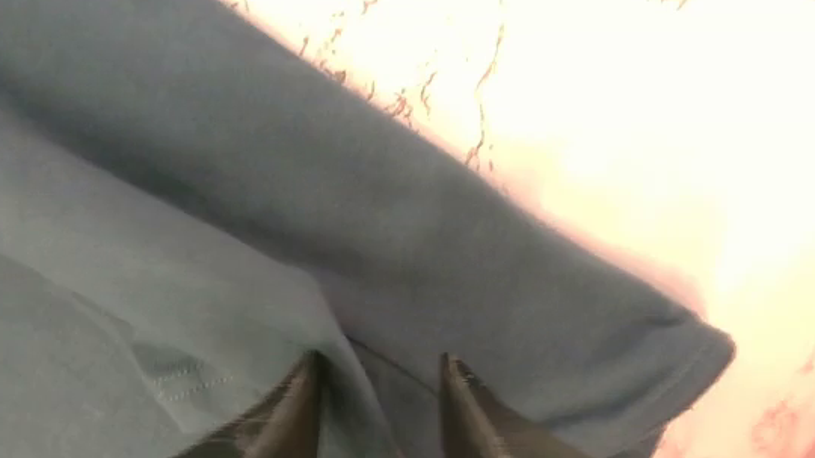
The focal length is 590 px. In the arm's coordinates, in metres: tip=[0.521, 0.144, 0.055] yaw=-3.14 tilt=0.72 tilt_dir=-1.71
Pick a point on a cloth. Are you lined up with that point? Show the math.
Cloth: pixel (156, 212)
Going straight down, the gripper lands at: (367, 345)
Gap right in the image ≈ -0.059 m
Gap up in the image ≈ 0.041 m
Image right, in the arm's axes = (cos(yaw), sin(yaw)) = (cos(-3.14), sin(-3.14)) = (-1.000, -0.002)
Image up, in the arm's axes = (-sin(yaw), cos(yaw)) = (0.002, -1.000)
Move = gap right × image right + gap up × image up = -0.059 × (-1.000, -0.002) + 0.041 × (0.002, -1.000) = (0.059, -0.041) m
Target = tip + move = (0.521, 0.144) + (0.059, -0.041) = (0.580, 0.103) m
Length of the move = √(0.059² + (-0.041)²) = 0.072 m
Lined up (within 0.02 m)? 0.072 ≥ 0.02, so no
